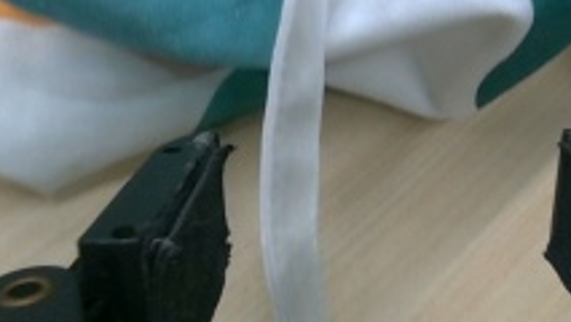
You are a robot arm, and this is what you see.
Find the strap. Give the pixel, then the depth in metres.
(296, 210), 0.148 m
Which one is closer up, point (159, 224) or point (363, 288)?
point (159, 224)
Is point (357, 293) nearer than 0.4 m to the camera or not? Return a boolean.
true
